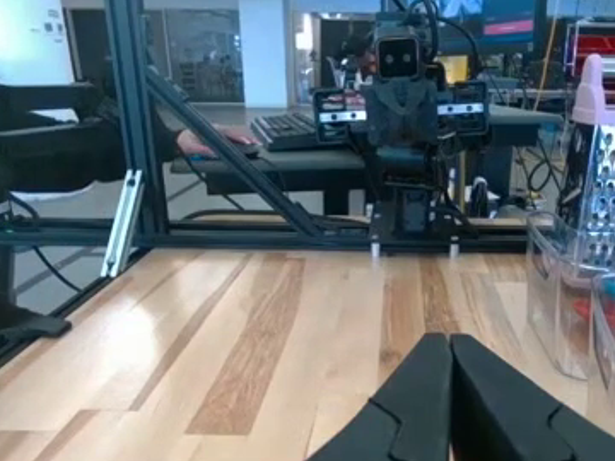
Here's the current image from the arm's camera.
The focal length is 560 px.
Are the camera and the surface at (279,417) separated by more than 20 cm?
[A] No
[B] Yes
[B] Yes
